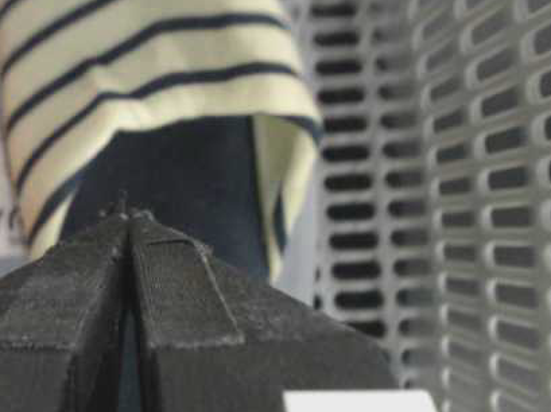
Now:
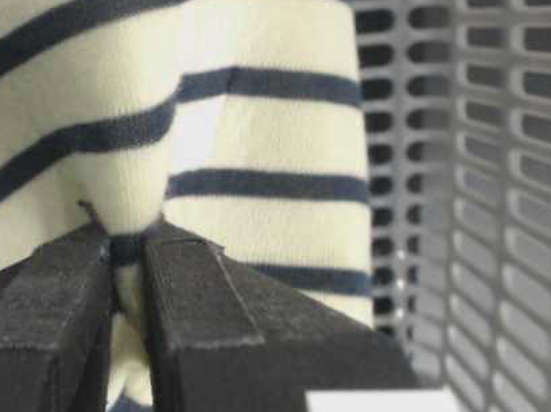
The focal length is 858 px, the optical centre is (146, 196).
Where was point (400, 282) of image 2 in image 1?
[394, 305]
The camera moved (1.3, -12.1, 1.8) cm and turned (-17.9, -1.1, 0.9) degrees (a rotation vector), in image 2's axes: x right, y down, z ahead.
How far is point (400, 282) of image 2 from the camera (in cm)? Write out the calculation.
Same point in image 1: (394, 305)
Lens distortion: small
Without the rotation = (394, 305) rotated by (17.9, 1.1, -0.9) degrees = (414, 30)
Disparity in y = 30 − 282 = -252 px
Pixels from centre = 30 − 196 = -166 px
Depth = (focal length × move down − pixels from centre × move ahead) ÷ disparity = (858 × (-12.1) − (-166) × 1.8) ÷ (-252) = (-10381.8 − (-298.8)) ÷ (-252) = -10083 ÷ (-252) = 40.0 cm
